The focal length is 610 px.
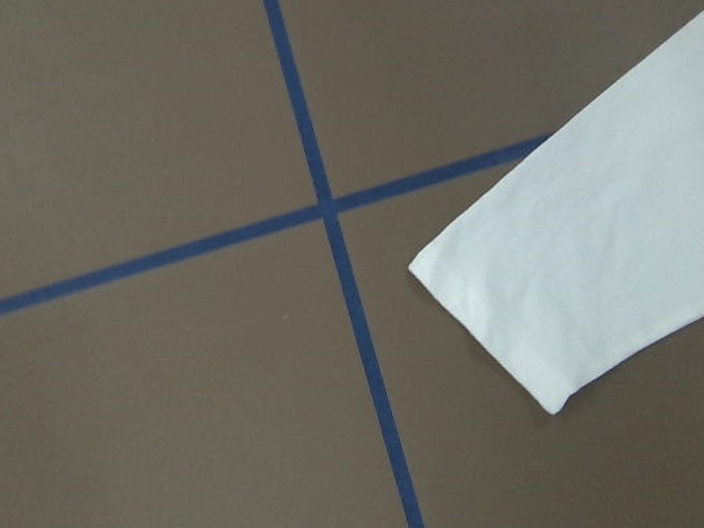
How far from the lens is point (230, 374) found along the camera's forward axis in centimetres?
40.5

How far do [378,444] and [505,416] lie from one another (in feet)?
0.273

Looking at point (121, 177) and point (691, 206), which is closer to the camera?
point (691, 206)

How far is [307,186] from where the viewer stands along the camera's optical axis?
0.407 m

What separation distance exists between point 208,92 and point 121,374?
7.85 inches

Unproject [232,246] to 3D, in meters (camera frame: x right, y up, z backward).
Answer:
(-0.080, 0.011, -0.409)

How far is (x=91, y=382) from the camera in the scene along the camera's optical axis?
1.347 feet

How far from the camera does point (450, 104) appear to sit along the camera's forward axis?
1.323 ft

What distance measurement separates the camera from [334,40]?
41.0 centimetres

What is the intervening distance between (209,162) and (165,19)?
0.106 meters

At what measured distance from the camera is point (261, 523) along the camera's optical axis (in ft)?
1.309

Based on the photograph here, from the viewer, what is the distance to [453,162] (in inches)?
15.81

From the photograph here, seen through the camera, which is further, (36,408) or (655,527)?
(36,408)

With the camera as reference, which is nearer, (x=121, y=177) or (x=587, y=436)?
(x=587, y=436)

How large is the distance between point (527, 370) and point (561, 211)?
0.340 ft

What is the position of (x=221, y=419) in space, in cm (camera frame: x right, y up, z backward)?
(-8.6, -10.2, -40.4)

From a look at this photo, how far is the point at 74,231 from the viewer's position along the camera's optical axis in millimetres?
416

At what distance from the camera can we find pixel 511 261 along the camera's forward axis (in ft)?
1.291

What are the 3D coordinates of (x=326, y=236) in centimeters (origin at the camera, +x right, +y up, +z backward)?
(-1.7, 1.8, -40.5)

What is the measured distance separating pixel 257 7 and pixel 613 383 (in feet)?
1.117

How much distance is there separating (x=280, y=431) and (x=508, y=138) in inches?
9.52
